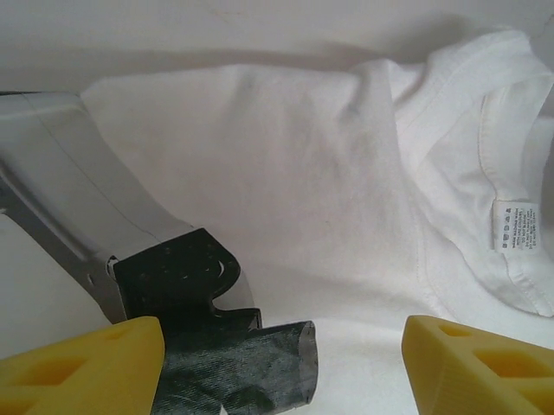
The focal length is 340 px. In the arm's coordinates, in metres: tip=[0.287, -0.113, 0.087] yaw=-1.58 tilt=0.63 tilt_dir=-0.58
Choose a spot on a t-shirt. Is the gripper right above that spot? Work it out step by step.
T-shirt: at (358, 189)
Spot straight below the gripper: (248, 307)
Error right in the picture ~ 0.069 m
Error up in the picture ~ 0.050 m
Picture right, in the arm's axes = (cos(yaw), sin(yaw)) = (cos(-1.58), sin(-1.58)) = (-0.009, -1.000)
Picture up, in the arm's axes = (-sin(yaw), cos(yaw)) = (1.000, -0.009)
Move = error right * picture right + error up * picture up = 0.069 * (-0.009, -1.000) + 0.050 * (1.000, -0.009) = (0.049, -0.069) m
New position = tip + move = (0.287, -0.113) + (0.049, -0.069) = (0.336, -0.182) m
Distance to move = sqrt(0.049**2 + (-0.069)**2) = 0.085 m
Lined up (within 0.02 m)? 0.085 >= 0.02, so no
